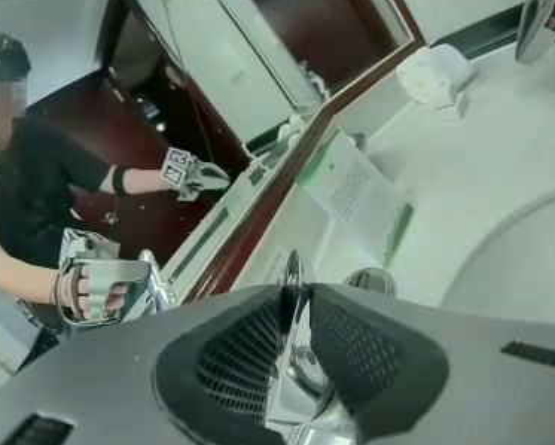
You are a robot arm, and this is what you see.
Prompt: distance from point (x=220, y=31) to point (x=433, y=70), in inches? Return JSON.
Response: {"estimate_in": 29.3}

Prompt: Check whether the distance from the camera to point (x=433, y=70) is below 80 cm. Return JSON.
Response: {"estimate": true}

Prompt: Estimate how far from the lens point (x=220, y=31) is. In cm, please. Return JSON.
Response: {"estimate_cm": 63.6}

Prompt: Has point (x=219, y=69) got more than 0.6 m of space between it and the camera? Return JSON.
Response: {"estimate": true}

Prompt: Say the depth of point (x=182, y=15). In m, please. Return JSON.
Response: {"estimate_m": 0.627}

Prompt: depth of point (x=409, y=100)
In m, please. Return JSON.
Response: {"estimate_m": 0.455}

